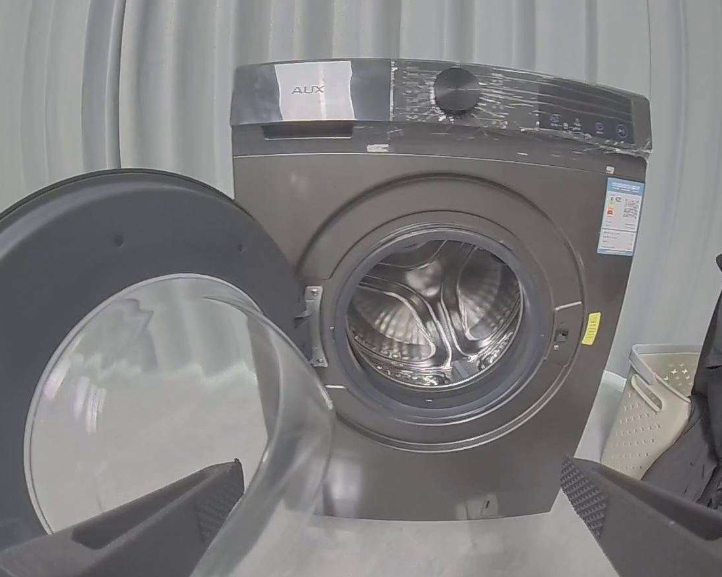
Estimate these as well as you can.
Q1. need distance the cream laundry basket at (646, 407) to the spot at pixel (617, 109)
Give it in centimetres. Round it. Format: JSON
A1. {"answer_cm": 60}

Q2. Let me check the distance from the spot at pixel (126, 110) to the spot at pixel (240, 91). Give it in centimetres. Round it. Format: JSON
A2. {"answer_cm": 78}

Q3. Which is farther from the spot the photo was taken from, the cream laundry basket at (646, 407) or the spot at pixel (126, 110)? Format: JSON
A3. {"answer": "spot at pixel (126, 110)"}

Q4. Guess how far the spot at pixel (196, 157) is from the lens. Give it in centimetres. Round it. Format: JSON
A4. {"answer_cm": 93}

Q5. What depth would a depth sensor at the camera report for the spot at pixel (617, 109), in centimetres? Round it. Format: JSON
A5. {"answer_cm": 36}

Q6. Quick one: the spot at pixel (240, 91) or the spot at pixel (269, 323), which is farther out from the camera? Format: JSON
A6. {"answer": "spot at pixel (240, 91)"}

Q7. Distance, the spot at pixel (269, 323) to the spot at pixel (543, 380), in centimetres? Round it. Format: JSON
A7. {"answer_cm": 44}

